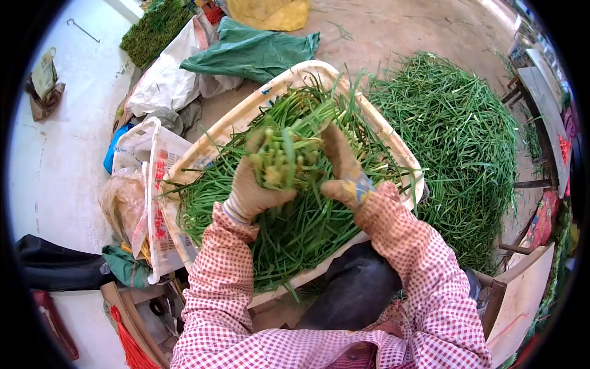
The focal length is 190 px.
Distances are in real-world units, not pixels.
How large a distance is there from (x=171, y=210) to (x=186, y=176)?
0.129m

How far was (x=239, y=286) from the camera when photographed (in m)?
0.289

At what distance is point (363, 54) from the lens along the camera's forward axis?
81.0cm

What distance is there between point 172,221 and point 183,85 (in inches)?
32.81

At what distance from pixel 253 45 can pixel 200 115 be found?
1.662 ft

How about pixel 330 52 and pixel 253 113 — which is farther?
pixel 330 52

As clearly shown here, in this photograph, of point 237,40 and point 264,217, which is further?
point 237,40

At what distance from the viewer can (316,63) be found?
1.499 feet

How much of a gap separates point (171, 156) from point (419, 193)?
88.6 centimetres

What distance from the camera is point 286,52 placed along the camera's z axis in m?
0.822

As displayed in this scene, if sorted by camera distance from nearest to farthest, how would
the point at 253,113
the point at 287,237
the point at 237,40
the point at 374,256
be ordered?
the point at 374,256 → the point at 287,237 → the point at 253,113 → the point at 237,40

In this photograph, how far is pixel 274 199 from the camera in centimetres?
26.4

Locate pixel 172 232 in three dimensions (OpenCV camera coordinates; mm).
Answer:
(-395, 165, 486)

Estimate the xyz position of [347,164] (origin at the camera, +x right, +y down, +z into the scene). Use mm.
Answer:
(78, -24, 285)

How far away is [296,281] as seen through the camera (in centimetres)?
38.7

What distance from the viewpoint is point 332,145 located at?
0.306 m

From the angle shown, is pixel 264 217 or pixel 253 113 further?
pixel 253 113

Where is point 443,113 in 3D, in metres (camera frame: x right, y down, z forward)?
(0.553, -0.253, 0.516)

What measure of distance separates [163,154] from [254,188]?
2.053ft

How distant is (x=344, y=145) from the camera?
11.37 inches

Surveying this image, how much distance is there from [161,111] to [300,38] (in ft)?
2.933

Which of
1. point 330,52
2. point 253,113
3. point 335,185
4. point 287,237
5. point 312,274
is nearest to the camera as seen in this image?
point 335,185

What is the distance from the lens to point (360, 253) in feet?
1.028
